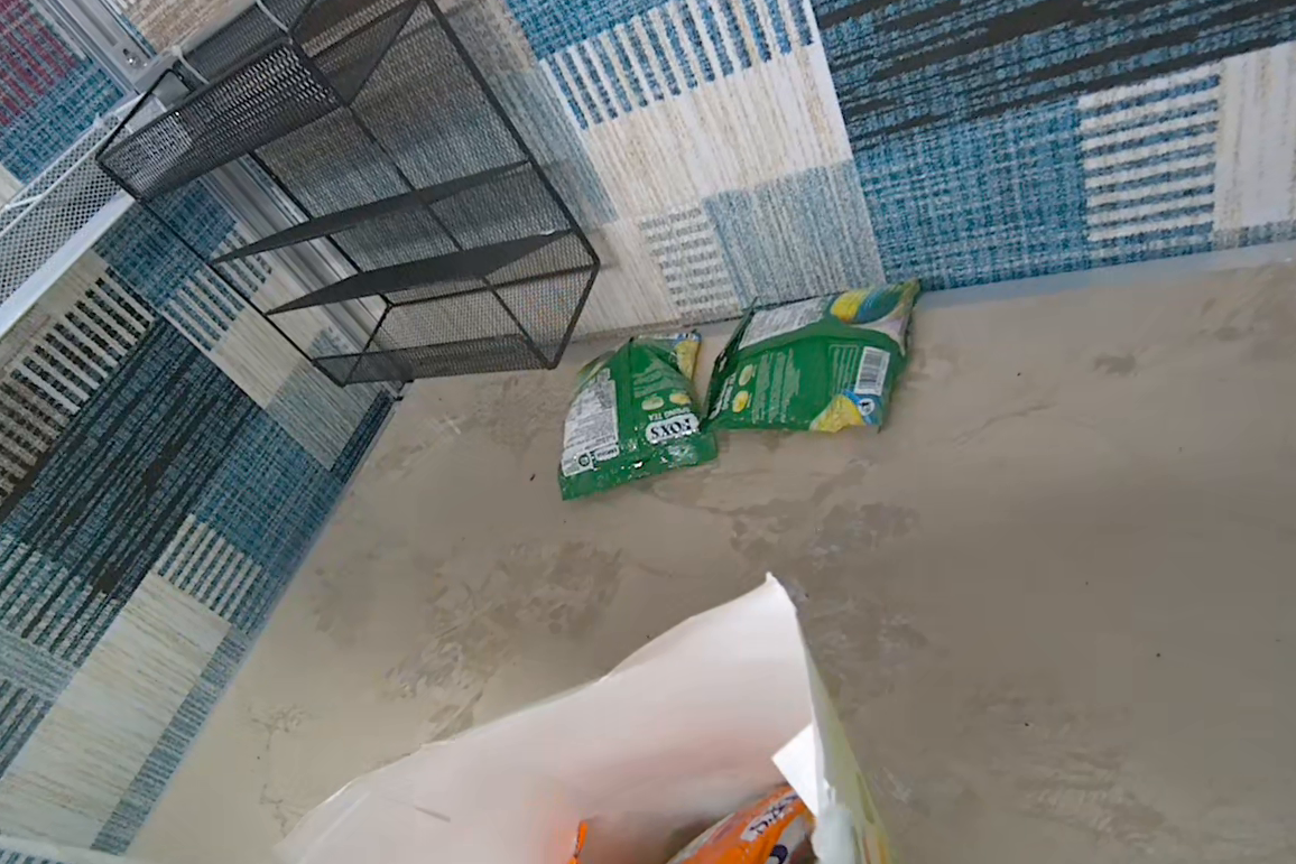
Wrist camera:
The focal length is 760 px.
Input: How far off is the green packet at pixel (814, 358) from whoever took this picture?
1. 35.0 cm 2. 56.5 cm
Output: 2
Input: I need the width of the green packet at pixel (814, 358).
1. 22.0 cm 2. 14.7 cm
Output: 2
